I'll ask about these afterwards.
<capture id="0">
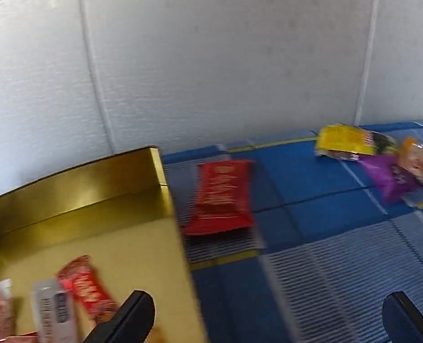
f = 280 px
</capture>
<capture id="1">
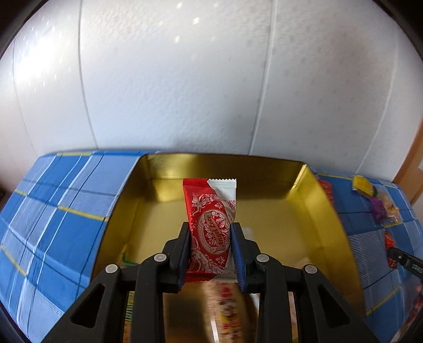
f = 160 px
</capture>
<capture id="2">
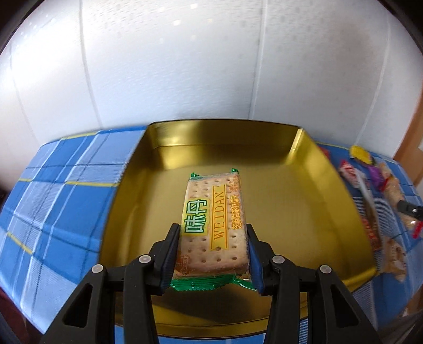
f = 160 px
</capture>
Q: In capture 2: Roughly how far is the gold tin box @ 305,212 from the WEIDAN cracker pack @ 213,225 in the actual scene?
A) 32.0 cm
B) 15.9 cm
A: B)
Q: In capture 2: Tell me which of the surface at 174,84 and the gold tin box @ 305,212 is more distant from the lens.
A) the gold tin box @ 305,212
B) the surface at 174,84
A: B)
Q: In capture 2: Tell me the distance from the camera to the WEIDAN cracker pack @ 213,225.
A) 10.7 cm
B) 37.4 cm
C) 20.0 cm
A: A)
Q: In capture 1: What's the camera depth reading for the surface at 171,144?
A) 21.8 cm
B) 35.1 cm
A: B)
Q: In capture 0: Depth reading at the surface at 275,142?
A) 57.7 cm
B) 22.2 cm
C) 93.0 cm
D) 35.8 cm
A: D)
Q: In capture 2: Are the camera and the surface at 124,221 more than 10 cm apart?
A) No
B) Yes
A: B)
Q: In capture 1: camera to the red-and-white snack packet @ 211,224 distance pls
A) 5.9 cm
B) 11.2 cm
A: B)
